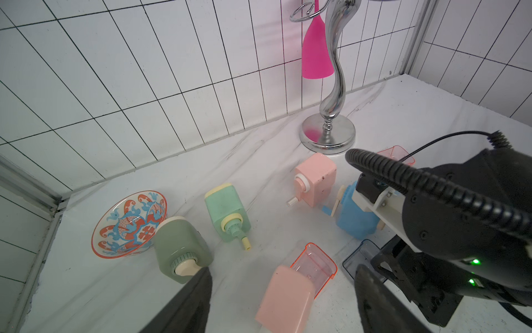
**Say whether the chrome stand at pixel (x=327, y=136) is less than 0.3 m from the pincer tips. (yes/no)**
no

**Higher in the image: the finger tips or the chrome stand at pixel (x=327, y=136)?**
the chrome stand at pixel (x=327, y=136)

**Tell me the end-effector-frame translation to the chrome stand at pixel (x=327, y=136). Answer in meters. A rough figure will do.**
0.13 m to the right, 0.06 m down, 0.39 m forward

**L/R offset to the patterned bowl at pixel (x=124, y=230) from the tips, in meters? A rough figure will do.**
0.28 m to the left

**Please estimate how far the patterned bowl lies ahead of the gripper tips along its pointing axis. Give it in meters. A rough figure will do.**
0.20 m

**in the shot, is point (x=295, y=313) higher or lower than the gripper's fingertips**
lower

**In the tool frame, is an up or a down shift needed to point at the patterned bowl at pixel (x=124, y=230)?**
down

